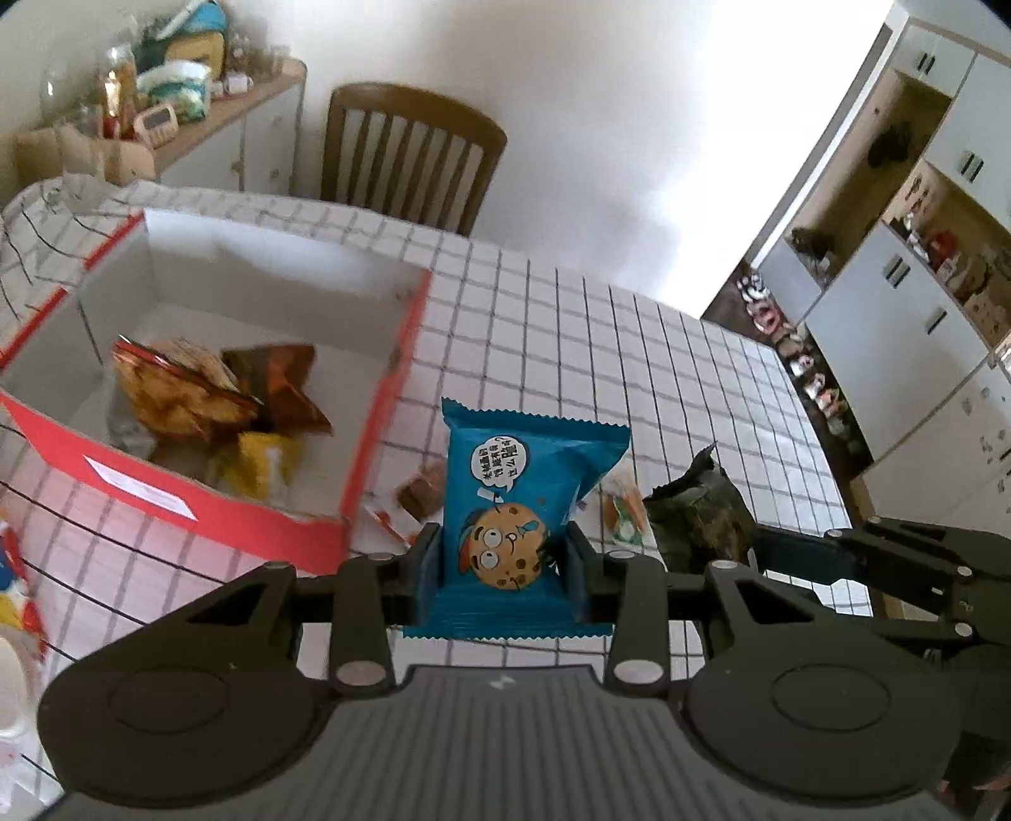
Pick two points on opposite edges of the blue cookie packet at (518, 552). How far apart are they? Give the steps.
True span ≈ 6.4 cm
Endpoints: (505, 638), (539, 416)
Span in pixels = √((539 - 505)² + (638 - 416)²) = 225 px
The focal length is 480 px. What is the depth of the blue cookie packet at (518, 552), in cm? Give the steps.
Depth = focal length × true span / span in pixels = 480 × 6.4 / 225 = 13.7 cm
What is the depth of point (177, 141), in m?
0.512
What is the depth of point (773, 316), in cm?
236.1
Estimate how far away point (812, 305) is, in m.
2.184
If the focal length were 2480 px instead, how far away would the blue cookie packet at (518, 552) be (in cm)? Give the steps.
Depth = focal length × true span / span in pixels = 2480 × 6.4 / 225 = 70.5 cm
